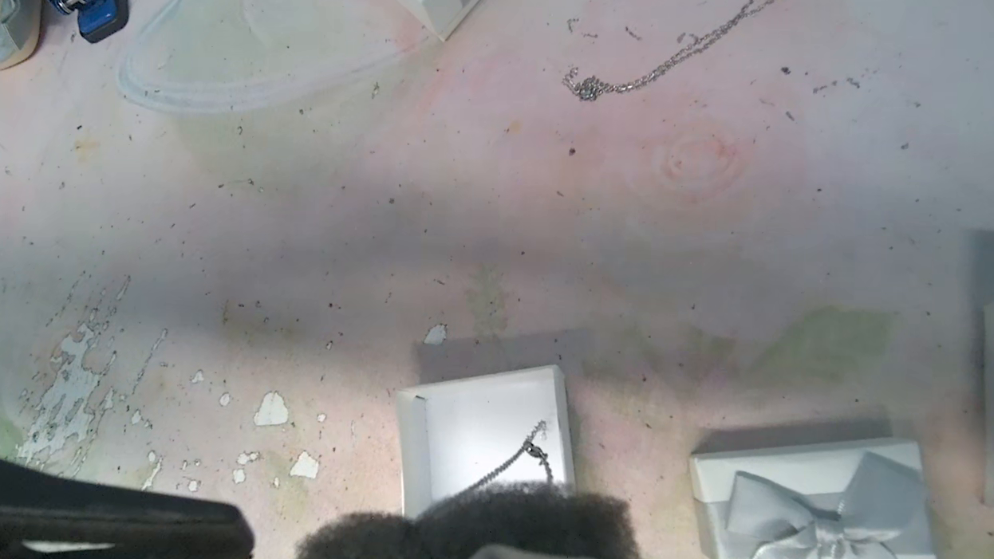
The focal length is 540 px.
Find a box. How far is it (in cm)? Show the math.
Pixel: (465, 423)
Endpoints: (401, 453), (568, 427)
Apparent span = √((568 − 401)² + (453 − 427)²) = 169 px
True span ≈ 8.0 cm
Distance = focal length × true span / apparent span = 540 × 8.0 / 169 = 25.6 cm
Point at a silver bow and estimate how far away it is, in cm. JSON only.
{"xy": [806, 536], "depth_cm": 19.3}
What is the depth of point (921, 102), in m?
0.225
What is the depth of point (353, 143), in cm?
30.3
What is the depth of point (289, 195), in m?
0.311
